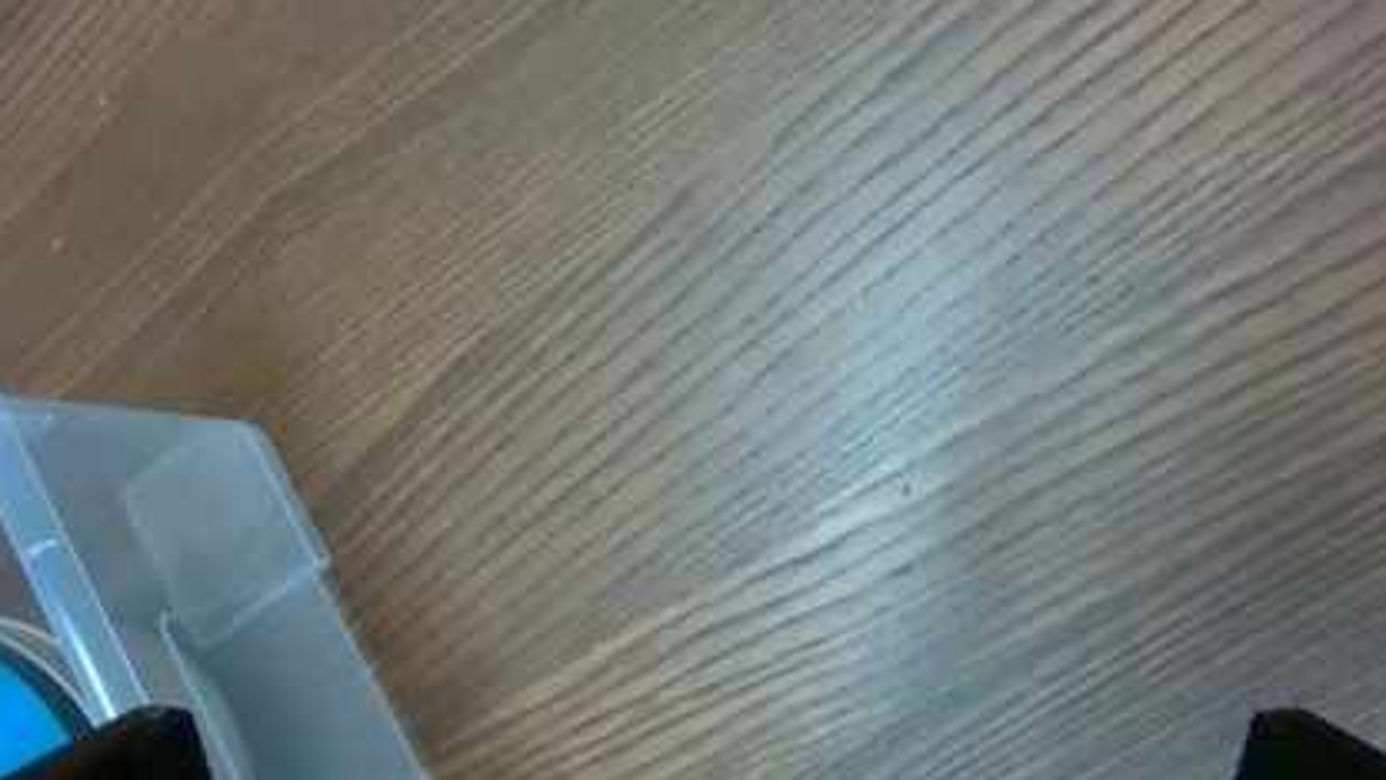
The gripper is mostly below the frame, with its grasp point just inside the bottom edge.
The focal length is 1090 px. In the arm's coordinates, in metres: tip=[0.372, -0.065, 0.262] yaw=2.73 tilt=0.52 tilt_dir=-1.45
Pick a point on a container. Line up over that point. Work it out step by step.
Container: at (124, 491)
Spot straight below the gripper: (939, 492)
Offset right in the picture ≈ -0.274 m
Offset up in the picture ≈ -0.003 m
Picture right, in the arm's axes = (cos(yaw), sin(yaw)) = (cos(2.73), sin(2.73)) = (-0.916, 0.400)
Picture up, in the arm's axes = (-sin(yaw), cos(yaw)) = (-0.400, -0.916)
Move = offset right × picture right + offset up × picture up = -0.274 × (-0.916, 0.400) + (-0.003) × (-0.400, -0.916) = (0.252, -0.107) m
Target = tip + move = (0.372, -0.065) + (0.252, -0.107) = (0.624, -0.172) m
Distance to move = √(0.252² + (-0.107)²) = 0.274 m
Lined up before the move (within 0.02 m)? 0.274 ≥ 0.02, so no
